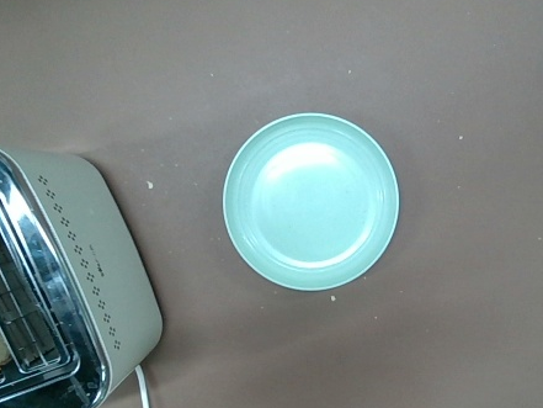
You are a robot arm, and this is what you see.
Question: From the viewpoint of someone looking out from the camera, is the toaster located at (26,223) on their left or right?
1: left
2: right
Answer: 1

Question: In which direction, right or left, would the toaster located at (26,223) travel across the frame if it were brought toward the middle?
1: left
2: right
Answer: 2

